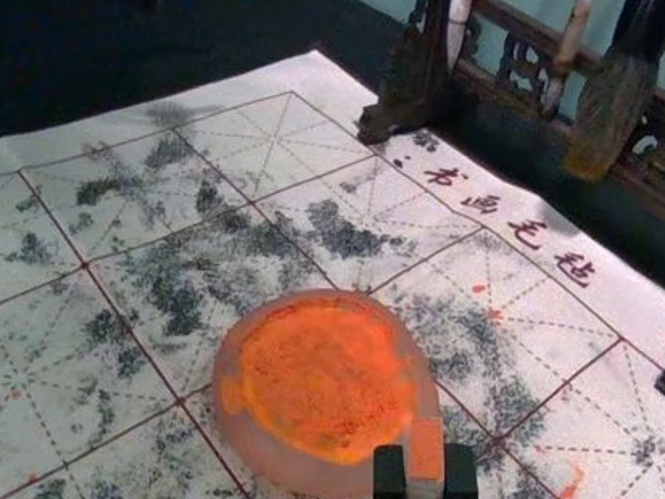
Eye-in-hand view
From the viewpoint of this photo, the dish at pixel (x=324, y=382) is 27.4 centimetres away.
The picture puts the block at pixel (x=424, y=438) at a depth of 14.7 centimetres.
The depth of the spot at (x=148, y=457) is 26.3 centimetres.
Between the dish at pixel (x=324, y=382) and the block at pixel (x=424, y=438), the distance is 12.9 centimetres.
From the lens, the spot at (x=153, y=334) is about 30.9 centimetres away.
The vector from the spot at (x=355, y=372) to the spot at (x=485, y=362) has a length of 6.7 centimetres.
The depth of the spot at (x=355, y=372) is 27.7 centimetres.
